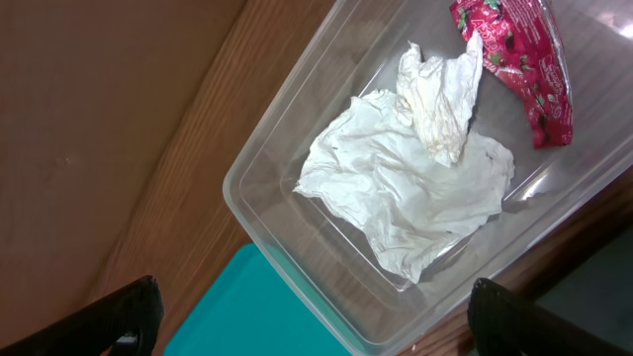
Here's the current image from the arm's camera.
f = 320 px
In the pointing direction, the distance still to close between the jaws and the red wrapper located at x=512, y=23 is 19.6 centimeters.
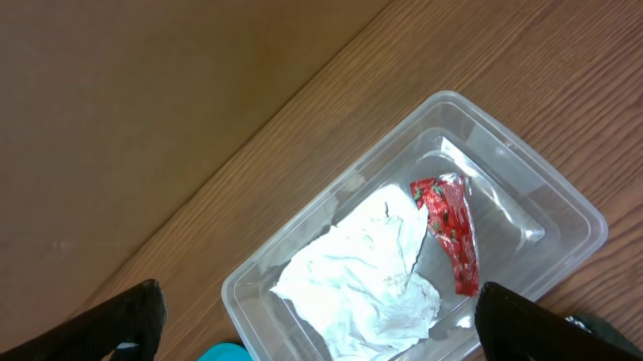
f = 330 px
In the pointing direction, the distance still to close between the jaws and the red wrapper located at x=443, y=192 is 25.9 centimeters.
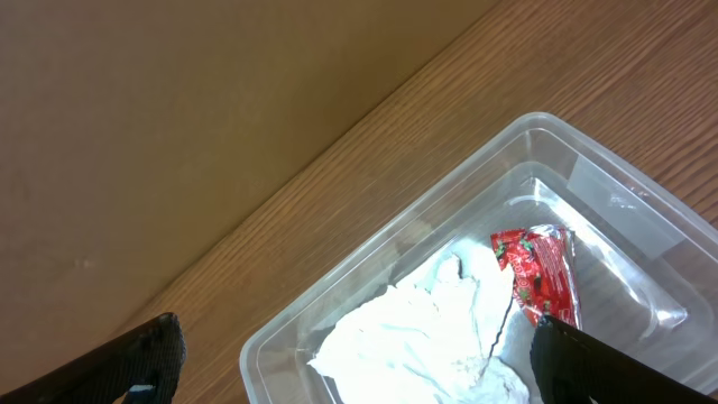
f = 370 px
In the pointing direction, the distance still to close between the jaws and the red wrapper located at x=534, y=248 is 19.4 centimeters.
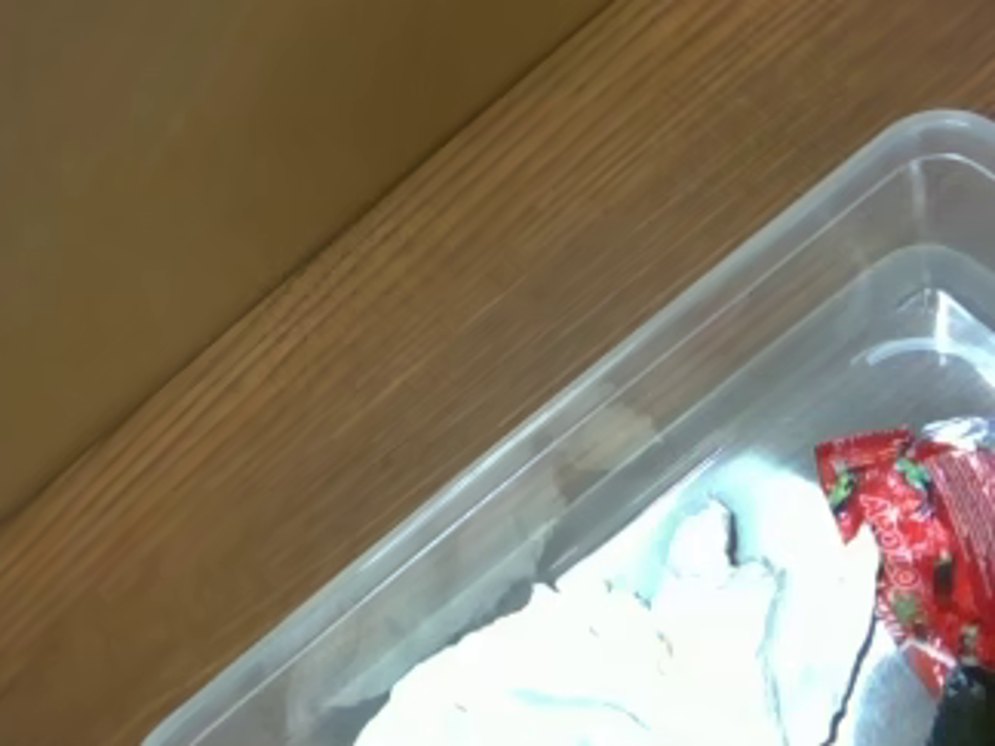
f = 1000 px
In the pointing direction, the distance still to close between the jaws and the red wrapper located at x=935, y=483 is 19.4 centimeters.
